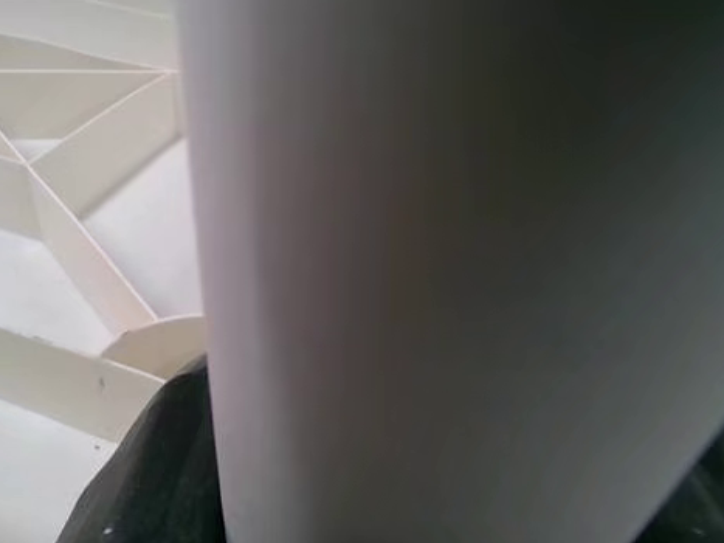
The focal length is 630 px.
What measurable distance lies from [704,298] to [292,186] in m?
0.034

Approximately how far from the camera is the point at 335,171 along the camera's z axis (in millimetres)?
48

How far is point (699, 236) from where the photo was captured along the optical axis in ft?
0.159

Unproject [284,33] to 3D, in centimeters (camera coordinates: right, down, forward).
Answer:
(-0.6, -1.7, 4.6)

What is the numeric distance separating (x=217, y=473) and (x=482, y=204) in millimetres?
36

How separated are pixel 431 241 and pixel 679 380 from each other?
0.087 feet

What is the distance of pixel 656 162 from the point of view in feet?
0.148

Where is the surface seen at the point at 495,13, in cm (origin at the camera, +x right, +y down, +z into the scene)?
(0.8, -1.6, 4.1)

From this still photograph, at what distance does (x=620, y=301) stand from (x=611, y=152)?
0.012 meters

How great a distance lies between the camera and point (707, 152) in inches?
1.77

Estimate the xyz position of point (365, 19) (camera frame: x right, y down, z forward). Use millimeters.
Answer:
(0, -17, 43)

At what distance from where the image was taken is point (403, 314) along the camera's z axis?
0.051m

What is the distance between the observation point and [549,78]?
0.043 meters

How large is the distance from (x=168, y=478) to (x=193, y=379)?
0.013 meters

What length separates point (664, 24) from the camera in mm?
41

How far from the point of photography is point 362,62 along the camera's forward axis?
4.4 cm

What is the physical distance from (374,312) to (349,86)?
0.058 feet

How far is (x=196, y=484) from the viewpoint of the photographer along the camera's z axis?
0.059 m
